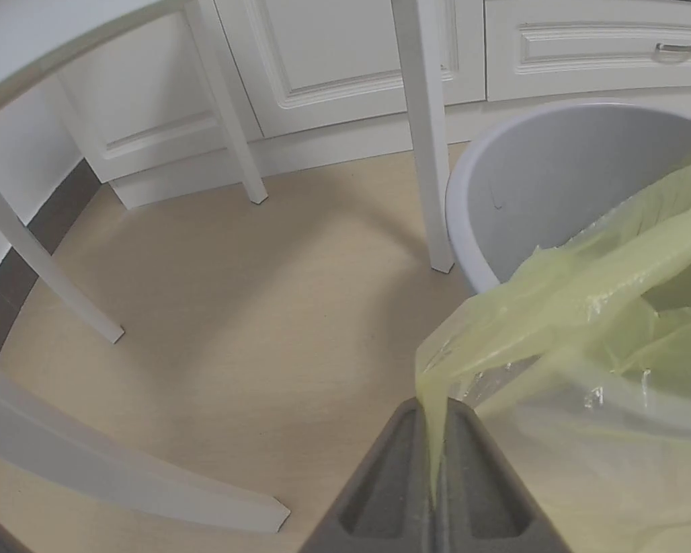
The spot at pixel (285, 68) lies at roughly 500 millimeters from the camera.
The direct distance between the spot at pixel (285, 68) and the spot at pixel (329, 232) works out to 272 millimeters.
In the depth comparison of the spot at pixel (272, 243) and the spot at pixel (172, 456), the closer one is the spot at pixel (172, 456).
